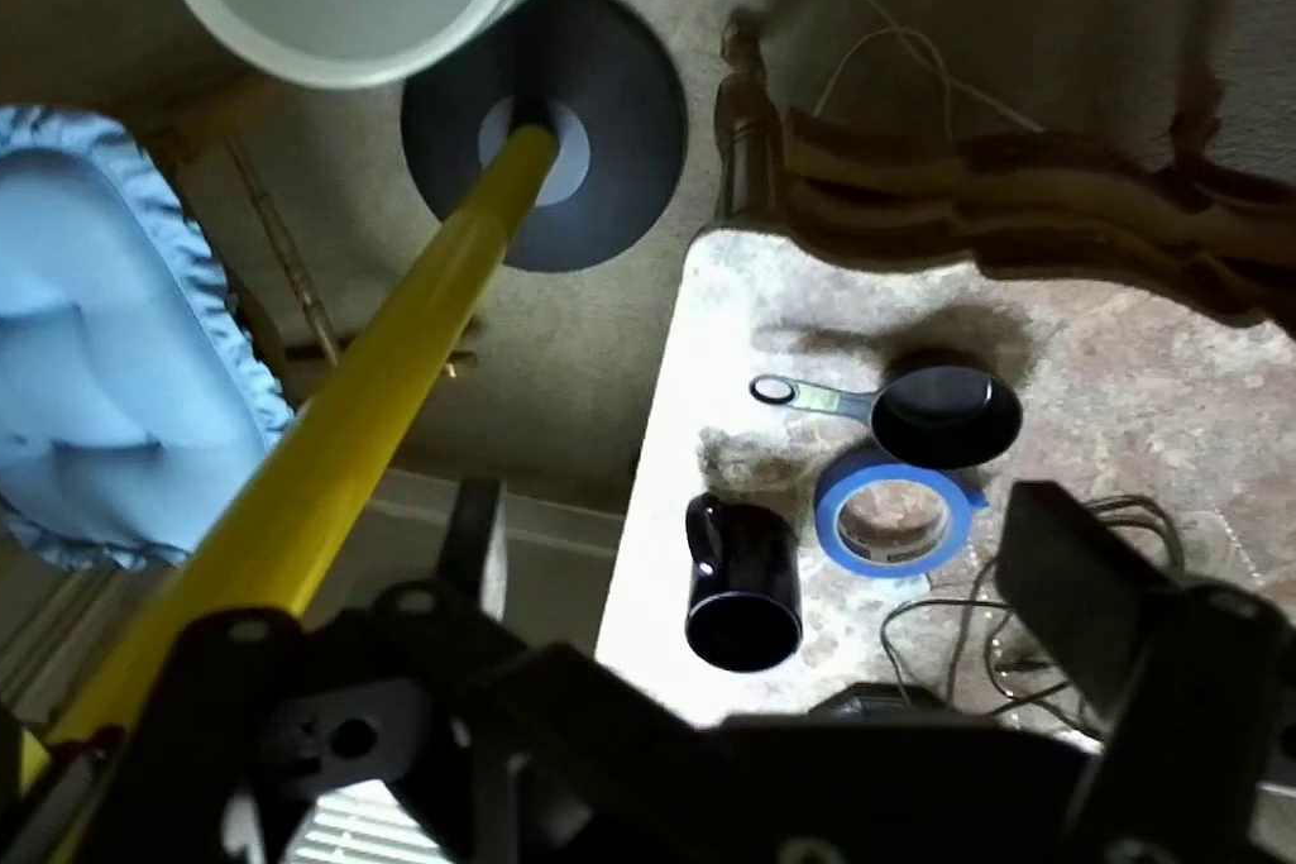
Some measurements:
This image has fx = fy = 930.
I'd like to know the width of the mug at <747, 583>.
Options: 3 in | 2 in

3 in

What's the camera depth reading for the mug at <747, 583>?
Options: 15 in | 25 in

25 in

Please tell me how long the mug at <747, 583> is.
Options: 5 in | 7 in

5 in

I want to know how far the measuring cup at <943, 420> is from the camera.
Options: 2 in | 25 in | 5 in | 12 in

25 in

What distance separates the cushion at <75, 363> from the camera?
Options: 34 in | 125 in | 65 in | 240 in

34 in

